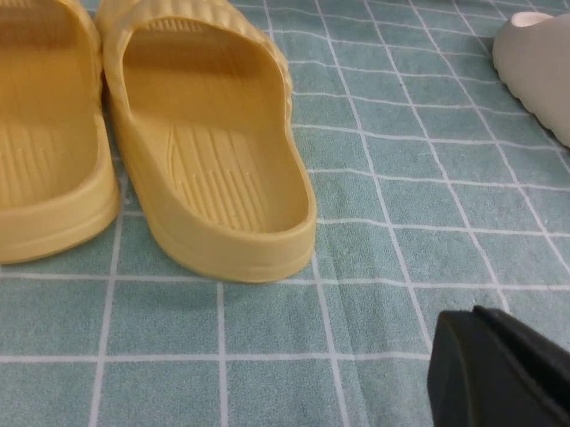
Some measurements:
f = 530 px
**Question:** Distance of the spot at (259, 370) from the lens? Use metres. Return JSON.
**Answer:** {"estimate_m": 0.219}

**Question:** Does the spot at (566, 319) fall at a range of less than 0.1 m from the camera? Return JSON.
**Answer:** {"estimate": false}

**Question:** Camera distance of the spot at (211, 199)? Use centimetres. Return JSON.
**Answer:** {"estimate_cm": 26.1}

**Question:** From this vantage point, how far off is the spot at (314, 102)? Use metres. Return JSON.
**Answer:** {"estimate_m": 0.361}

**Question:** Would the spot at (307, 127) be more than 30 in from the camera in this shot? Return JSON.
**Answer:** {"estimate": false}

